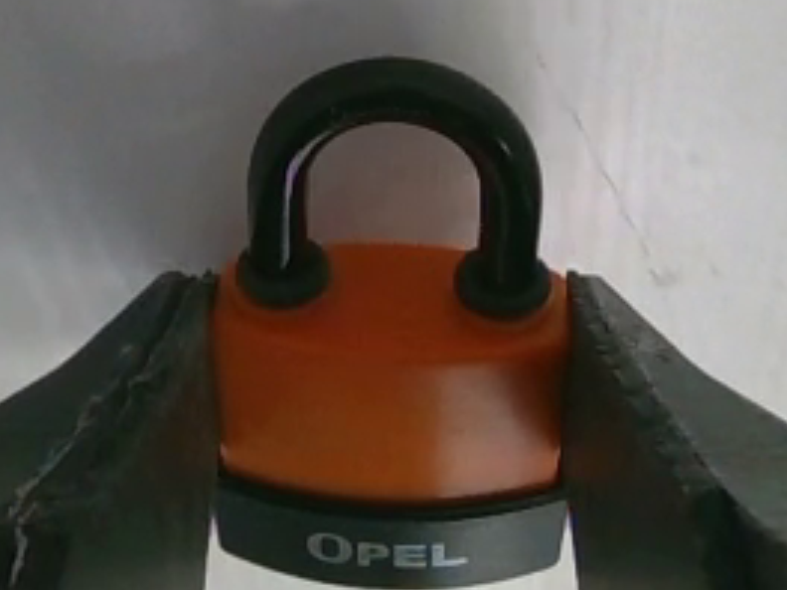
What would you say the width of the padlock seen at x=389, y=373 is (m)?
about 0.039 meters

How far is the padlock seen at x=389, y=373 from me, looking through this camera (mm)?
about 123 millimeters

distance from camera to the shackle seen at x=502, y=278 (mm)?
about 128 millimeters

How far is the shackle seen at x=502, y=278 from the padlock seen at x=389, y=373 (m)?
about 0.016 meters

